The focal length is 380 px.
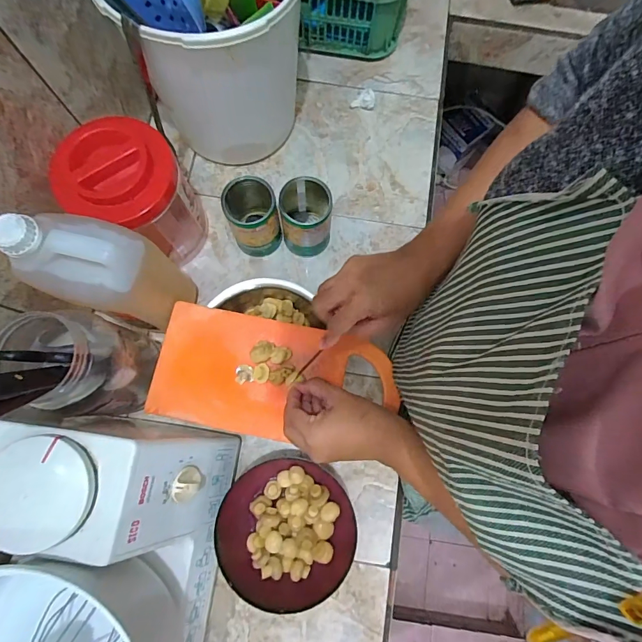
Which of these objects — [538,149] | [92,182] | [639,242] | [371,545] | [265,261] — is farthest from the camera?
[265,261]

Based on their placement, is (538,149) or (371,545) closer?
(538,149)

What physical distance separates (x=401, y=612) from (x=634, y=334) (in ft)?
4.346

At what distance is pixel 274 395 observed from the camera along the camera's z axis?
1.557 ft

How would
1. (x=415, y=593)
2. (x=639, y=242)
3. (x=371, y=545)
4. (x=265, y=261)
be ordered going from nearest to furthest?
(x=639, y=242), (x=371, y=545), (x=265, y=261), (x=415, y=593)

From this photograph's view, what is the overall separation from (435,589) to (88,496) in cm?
124.7

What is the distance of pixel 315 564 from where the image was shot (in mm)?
482

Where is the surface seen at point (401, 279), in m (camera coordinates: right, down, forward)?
(0.082, -0.042, 0.389)

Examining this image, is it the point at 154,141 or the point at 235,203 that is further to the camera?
the point at 235,203

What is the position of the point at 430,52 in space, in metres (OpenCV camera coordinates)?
(0.200, -0.491, 0.702)

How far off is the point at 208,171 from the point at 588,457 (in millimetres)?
634

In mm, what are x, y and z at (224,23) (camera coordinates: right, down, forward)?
(-118, -364, 470)

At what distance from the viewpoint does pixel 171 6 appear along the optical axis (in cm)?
45.3

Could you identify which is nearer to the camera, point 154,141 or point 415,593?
point 154,141

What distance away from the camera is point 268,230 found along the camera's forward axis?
1.773 feet

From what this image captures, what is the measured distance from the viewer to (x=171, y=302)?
490 millimetres

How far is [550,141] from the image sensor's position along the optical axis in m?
0.223

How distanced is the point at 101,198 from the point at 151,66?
0.545ft

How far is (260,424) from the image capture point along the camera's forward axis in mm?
469

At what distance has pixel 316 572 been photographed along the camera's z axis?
47.3cm

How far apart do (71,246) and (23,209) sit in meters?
0.134

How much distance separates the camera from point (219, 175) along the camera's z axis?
633 millimetres

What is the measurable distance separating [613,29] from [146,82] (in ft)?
1.582
